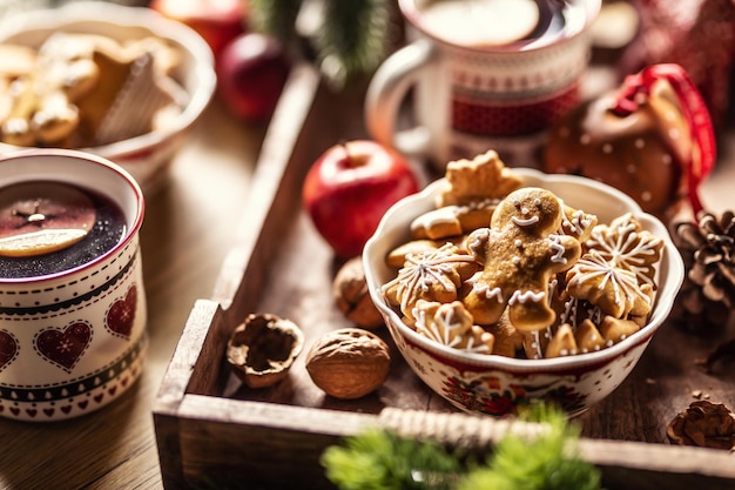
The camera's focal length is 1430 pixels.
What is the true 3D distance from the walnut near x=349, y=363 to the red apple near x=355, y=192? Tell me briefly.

Best guess: 0.122m.

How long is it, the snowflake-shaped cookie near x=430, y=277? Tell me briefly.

Looks like 0.045m.

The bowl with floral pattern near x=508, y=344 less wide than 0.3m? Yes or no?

Yes.

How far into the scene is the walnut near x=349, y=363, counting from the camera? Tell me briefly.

The camera is 0.710m from the walnut near x=349, y=363.

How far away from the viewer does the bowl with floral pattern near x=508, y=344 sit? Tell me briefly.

It's roughly 0.664m from the lens.

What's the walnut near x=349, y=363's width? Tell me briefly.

That'd be about 0.042m.

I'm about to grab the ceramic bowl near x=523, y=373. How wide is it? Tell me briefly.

roughly 0.133m

